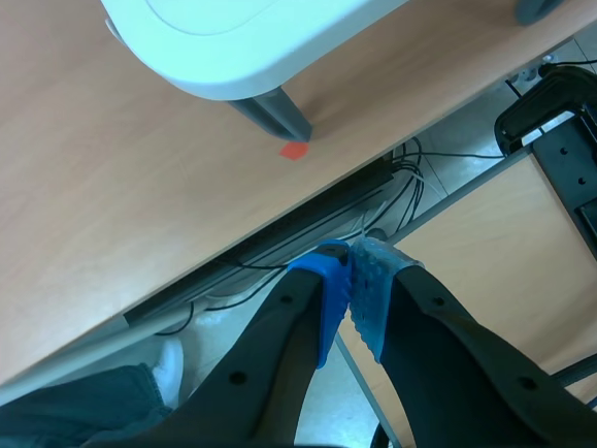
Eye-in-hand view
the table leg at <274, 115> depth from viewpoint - 30.3 cm.
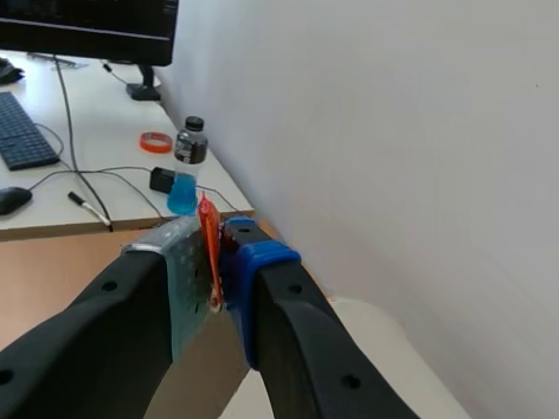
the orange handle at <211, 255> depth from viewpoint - 12.4 cm.
